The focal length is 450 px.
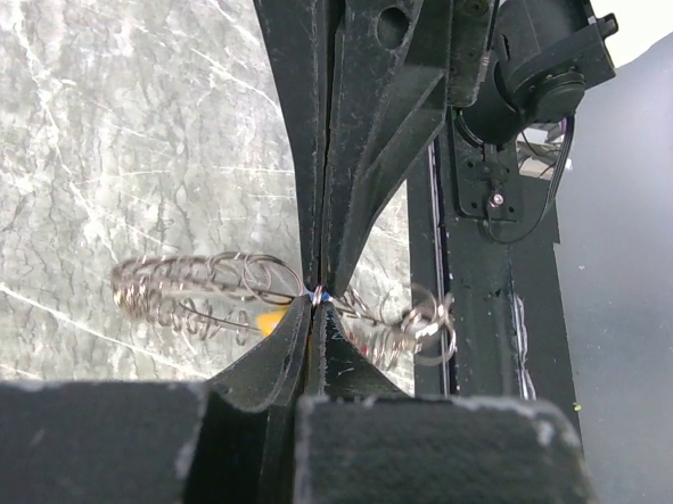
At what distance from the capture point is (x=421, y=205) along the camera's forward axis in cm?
40.2

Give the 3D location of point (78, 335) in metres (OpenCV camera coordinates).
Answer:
(-0.172, 0.055, 0.292)

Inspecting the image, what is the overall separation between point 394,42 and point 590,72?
0.901ft

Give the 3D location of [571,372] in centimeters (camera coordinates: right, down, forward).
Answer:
(20.8, 10.7, 39.2)

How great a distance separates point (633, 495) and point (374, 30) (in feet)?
1.488

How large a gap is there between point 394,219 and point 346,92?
28.0cm

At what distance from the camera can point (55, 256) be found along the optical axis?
0.301m

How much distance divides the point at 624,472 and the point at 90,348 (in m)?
0.443

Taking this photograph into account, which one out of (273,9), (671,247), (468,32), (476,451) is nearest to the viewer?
(476,451)

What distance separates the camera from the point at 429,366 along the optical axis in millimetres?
361

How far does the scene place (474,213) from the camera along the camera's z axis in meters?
0.400

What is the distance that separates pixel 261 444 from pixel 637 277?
1.662 feet

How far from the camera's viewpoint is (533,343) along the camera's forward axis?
38.9 centimetres

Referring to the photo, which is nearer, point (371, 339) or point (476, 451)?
point (476, 451)

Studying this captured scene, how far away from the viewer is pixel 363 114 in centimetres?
11.2

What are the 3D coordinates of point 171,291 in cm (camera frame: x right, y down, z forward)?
(-11.6, 2.8, 31.2)

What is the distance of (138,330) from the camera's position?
304mm

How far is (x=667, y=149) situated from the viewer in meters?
0.513

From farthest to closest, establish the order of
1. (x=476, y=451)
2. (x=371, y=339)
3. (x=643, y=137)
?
(x=643, y=137)
(x=371, y=339)
(x=476, y=451)

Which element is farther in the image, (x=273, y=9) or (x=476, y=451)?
(x=273, y=9)

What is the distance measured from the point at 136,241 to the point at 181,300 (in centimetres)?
5.4

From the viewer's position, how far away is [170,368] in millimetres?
303

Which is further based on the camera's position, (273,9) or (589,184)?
(589,184)
